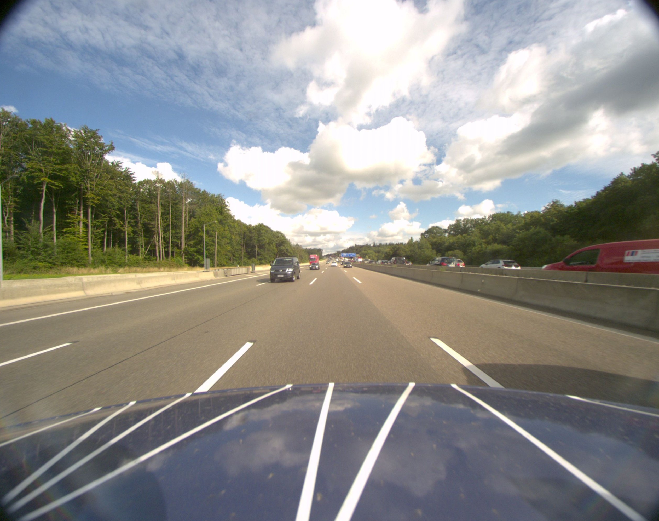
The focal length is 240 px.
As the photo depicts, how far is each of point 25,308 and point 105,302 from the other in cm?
237

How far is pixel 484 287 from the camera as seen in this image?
32.0 feet

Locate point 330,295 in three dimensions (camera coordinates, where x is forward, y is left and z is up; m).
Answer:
(11.70, -0.05, -1.73)

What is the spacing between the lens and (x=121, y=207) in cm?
6329

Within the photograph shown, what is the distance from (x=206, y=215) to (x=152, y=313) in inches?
2701

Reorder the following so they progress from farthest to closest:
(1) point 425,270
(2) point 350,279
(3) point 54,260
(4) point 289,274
(3) point 54,260
(2) point 350,279
(4) point 289,274
(1) point 425,270

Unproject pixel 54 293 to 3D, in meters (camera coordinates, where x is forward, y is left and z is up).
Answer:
(11.11, 12.68, -1.52)

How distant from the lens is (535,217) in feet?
170

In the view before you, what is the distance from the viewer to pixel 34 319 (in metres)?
8.11

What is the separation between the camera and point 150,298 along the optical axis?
12280 mm

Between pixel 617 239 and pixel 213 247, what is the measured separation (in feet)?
279

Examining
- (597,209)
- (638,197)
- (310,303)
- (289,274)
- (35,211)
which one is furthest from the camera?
(35,211)

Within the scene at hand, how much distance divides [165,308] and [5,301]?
625 centimetres

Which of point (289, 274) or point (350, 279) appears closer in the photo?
point (289, 274)

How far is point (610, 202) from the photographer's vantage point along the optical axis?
37465mm

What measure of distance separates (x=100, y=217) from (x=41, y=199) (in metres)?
14.2

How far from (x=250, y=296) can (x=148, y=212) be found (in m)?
78.8

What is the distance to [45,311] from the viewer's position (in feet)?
30.7

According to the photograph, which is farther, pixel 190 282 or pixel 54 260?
pixel 54 260

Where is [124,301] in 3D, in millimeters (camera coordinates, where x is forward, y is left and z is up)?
(11796, 10094, -2006)

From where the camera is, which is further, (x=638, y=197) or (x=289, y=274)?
(x=638, y=197)

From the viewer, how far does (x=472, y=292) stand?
10376 mm

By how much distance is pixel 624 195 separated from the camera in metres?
36.1
